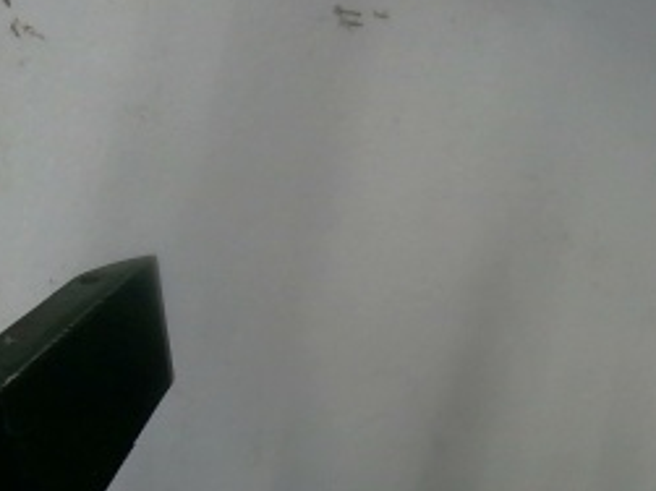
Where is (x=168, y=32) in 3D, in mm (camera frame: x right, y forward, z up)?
(-47, 175, 64)

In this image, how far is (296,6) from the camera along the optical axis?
6.77 inches

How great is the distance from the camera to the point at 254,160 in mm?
171

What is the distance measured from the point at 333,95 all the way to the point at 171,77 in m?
0.05

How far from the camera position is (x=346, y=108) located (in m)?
0.17

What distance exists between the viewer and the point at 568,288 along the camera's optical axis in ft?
0.53

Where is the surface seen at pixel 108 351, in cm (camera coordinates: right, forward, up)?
(-3.0, 7.9, -1.4)

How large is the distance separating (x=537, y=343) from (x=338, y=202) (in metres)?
0.07

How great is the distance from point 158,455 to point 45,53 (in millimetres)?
125

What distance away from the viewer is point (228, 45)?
0.17 metres

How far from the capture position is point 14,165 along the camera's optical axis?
0.18m

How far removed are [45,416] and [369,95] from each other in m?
0.13

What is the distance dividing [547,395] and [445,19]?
11.5 centimetres

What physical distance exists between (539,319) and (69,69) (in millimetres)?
159

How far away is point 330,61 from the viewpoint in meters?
0.17

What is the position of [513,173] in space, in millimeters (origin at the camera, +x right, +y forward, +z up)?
(55, 164, 21)

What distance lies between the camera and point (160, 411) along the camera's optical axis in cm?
17.0

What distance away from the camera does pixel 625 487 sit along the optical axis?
158 millimetres
